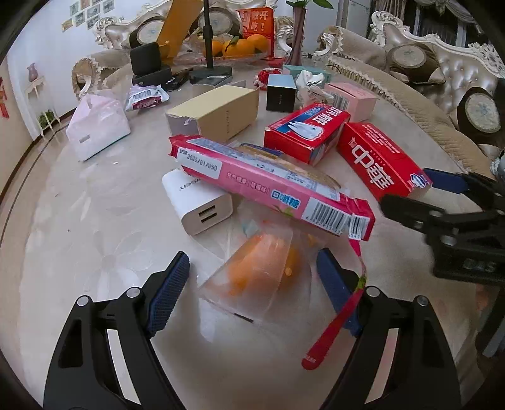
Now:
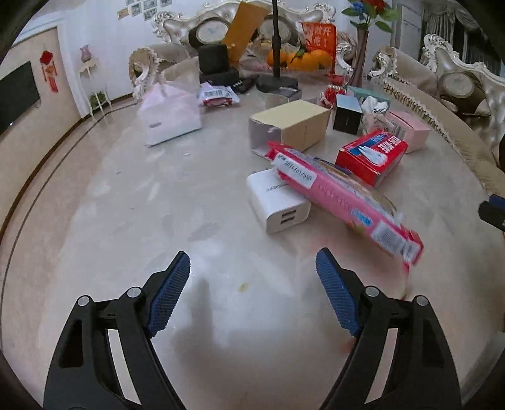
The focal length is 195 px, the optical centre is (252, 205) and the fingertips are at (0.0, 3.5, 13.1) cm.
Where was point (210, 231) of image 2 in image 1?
[136, 241]
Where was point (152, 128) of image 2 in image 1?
[82, 142]
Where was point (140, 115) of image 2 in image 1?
[69, 132]
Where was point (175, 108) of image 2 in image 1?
[102, 118]
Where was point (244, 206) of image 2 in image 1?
[169, 209]
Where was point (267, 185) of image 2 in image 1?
[181, 183]
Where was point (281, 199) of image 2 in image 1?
[197, 196]
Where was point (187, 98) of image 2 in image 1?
[113, 105]
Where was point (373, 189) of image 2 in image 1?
[309, 166]
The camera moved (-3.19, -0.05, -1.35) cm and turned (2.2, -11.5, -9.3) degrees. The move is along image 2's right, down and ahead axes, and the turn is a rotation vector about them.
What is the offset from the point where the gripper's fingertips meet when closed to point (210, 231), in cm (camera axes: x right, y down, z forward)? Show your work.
Match in image 1: (136, 241)
Lens distortion: too large to triangulate
Depth ≈ 15.8 cm
Right of the camera = (x - centre x) * depth / focal length = (210 - 252) * 15.8 / 195 = -3.4 cm
Down from the camera = (y - centre y) * depth / focal length = (231 - 205) * 15.8 / 195 = 2.1 cm
Offset = (right, down, depth) - fingertips = (-3.4, 2.1, 15.8) - (0.0, 3.5, 13.1) = (-3.4, -1.4, 2.7) cm
Is that point where the fingertips would close? no
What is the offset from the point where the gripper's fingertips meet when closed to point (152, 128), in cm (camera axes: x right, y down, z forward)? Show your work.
Match in image 1: (82, 142)
Lens distortion: too large to triangulate
Depth ≈ 23.8 cm
Right of the camera ≈ -14.3 cm
Down from the camera ≈ -11.0 cm
Offset = (right, down, depth) - fingertips = (-14.3, -11.0, 23.8) - (0.0, 3.5, 13.1) = (-14.3, -14.5, 10.7) cm
Is that point where the fingertips would close? no
